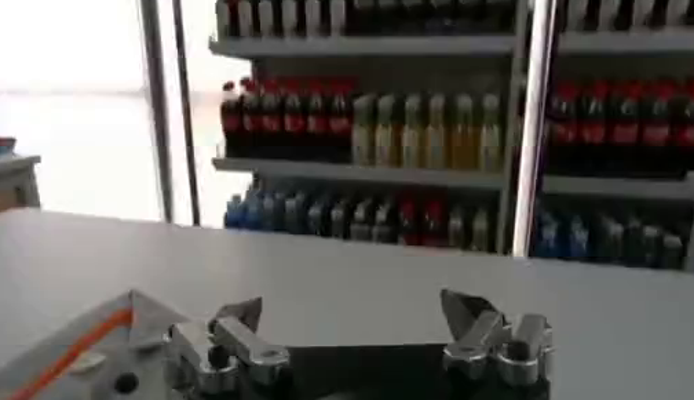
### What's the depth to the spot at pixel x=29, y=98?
2472 mm.

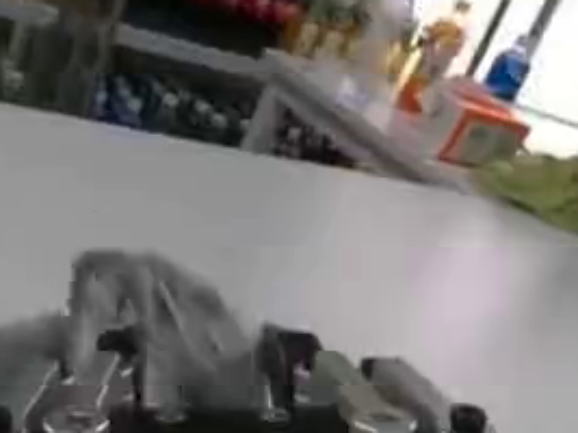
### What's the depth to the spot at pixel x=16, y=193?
440 mm.

